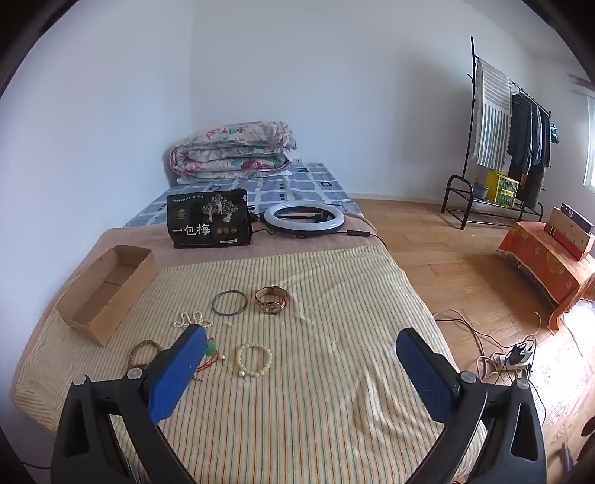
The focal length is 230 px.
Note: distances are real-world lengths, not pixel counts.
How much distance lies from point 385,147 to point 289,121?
31.40 inches

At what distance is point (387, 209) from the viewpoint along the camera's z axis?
1.733 metres

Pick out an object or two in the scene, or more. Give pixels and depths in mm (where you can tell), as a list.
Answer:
- striped bedsheet (316,372): 308 mm
- black snack bag (207,220): 567 mm
- small white bead strand (200,316)
- clothes rack (510,145)
- empty cardboard box (108,289): 418 mm
- cream bead bracelet (255,359)

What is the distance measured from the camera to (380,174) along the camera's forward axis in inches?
69.36

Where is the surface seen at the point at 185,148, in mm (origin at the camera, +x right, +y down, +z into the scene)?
(-645, -627, 1072)

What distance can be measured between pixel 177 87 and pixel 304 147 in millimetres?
1067

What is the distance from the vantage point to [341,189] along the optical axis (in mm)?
1084

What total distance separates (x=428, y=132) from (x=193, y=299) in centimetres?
209.2

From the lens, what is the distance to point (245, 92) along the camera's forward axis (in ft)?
4.327

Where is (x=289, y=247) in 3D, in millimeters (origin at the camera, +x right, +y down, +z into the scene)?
(-25, -29, 595)

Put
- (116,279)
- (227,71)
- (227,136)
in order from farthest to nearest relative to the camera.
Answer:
(227,71) > (227,136) > (116,279)

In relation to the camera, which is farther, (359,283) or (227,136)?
(227,136)

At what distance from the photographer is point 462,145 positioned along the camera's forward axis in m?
1.559

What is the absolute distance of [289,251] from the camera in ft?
1.901

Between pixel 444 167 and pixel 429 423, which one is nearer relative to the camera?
pixel 429 423

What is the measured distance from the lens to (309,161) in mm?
1683

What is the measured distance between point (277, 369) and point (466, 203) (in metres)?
2.368

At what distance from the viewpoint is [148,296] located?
42.2 cm
